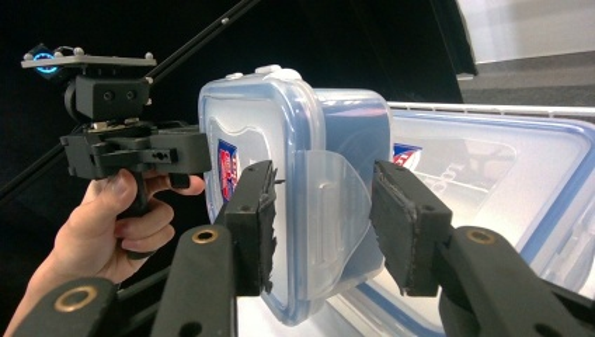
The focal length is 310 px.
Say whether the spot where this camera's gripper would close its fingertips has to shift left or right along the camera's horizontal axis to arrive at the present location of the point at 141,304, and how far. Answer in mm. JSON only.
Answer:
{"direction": "left", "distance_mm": 39}

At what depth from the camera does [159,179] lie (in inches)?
10.43

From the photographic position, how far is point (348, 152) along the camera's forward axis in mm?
103

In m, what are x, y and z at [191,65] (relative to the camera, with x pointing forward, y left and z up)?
(1.162, 0.403, 0.393)

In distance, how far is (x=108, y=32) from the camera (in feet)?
3.323

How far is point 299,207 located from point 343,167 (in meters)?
0.019

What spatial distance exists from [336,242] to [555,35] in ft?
6.359

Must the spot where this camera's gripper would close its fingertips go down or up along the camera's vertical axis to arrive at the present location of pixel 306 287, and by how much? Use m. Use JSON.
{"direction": "down", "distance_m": 0.036}

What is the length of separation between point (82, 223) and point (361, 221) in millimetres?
204

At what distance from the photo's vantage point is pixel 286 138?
0.309 ft

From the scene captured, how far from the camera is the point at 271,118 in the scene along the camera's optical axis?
10.8 centimetres

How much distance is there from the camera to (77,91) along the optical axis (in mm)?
220

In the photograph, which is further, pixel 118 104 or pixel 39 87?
pixel 39 87

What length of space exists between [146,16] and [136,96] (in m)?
1.016

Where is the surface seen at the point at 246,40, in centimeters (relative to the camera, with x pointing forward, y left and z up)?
(124.5, 20.7, 52.4)

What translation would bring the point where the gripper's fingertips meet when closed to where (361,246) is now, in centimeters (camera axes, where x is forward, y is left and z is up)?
(1.3, -1.8, -2.6)

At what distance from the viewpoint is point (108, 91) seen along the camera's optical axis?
0.226 meters

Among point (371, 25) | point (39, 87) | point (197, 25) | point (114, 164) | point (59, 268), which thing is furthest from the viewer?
point (371, 25)

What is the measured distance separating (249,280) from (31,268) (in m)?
1.308

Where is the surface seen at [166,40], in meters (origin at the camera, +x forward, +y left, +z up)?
(1.105, 0.476, 0.466)

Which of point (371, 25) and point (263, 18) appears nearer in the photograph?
point (263, 18)

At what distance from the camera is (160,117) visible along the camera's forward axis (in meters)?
1.152

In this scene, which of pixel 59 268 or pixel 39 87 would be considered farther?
pixel 39 87

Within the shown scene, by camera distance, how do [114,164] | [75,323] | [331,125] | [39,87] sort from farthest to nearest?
[39,87] > [114,164] > [331,125] > [75,323]

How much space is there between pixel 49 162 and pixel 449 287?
3.920 feet

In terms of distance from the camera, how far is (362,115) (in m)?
0.104

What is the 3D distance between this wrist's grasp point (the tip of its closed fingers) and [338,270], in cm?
3.4
